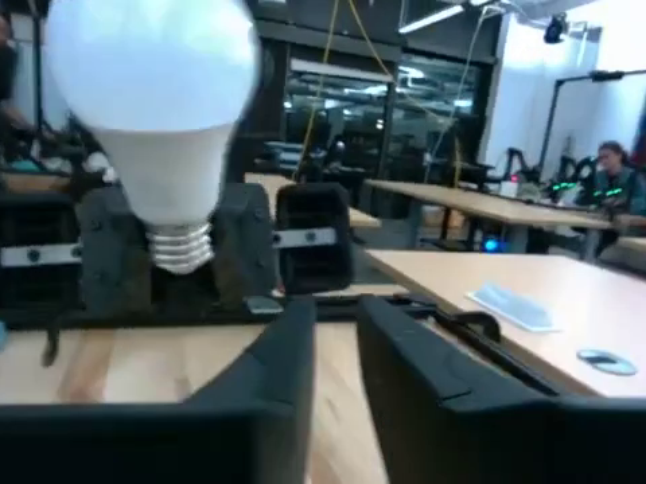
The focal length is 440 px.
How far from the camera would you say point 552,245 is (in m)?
3.207

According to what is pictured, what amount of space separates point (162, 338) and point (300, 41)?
4.291m

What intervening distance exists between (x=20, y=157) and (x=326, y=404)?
2095 mm

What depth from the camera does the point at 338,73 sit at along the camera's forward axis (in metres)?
4.553

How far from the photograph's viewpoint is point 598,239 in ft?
10.182

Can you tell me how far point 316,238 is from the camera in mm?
244

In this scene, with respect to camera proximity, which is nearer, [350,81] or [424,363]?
[424,363]

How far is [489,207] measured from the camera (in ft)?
9.267

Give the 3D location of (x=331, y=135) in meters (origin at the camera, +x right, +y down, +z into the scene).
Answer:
(0.088, -1.134, 4.637)

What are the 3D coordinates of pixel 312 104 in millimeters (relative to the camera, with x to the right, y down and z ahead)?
(-109, -1426, 4510)

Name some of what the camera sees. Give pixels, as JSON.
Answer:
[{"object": "bulb", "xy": [152, 94]}]

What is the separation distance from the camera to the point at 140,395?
0.459 metres

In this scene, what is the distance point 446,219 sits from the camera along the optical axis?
14.859 ft

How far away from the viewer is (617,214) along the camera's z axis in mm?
3137

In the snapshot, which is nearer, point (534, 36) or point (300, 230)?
point (300, 230)

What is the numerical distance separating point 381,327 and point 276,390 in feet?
0.098

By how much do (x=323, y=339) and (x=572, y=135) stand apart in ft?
16.169

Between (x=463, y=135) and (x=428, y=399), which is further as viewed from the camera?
(x=463, y=135)
